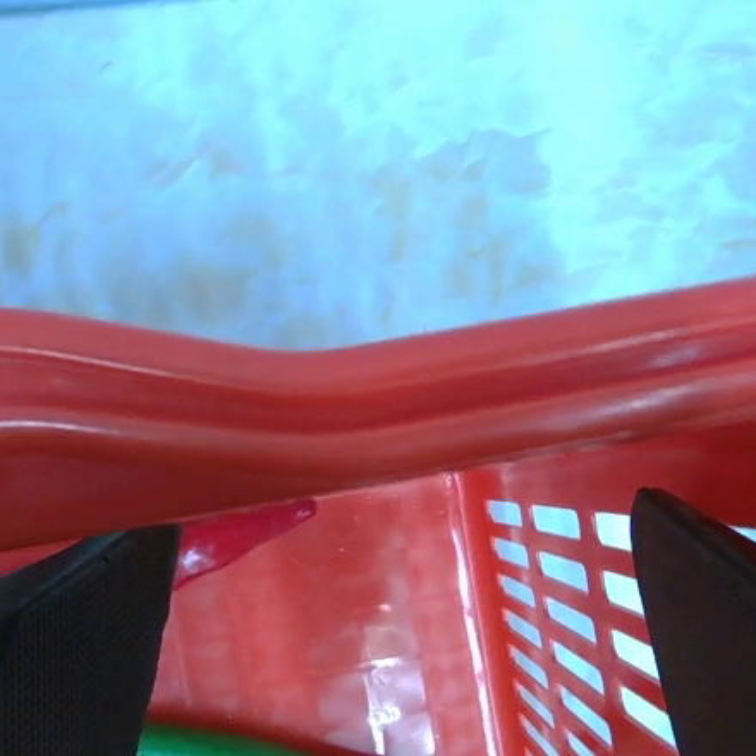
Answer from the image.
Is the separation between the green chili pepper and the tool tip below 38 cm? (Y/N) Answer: Y
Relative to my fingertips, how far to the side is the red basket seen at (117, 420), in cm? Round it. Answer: 3 cm to the left
